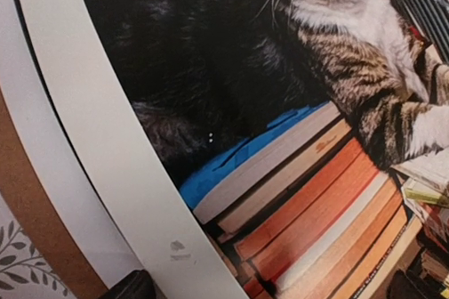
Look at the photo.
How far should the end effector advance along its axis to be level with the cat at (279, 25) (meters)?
0.083
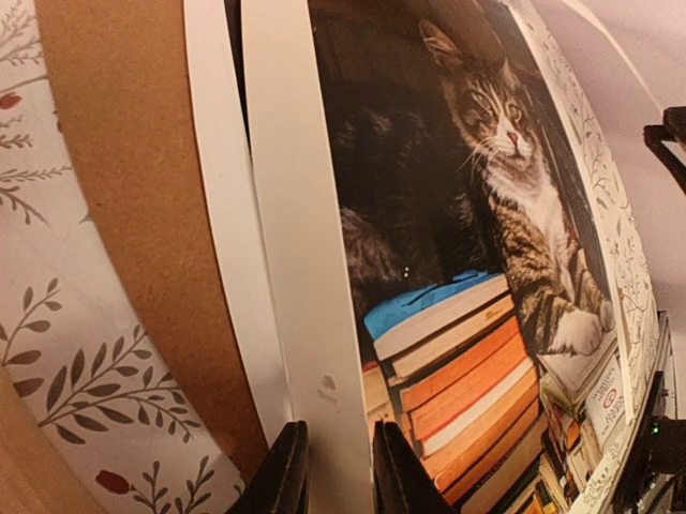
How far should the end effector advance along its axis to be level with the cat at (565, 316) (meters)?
0.092
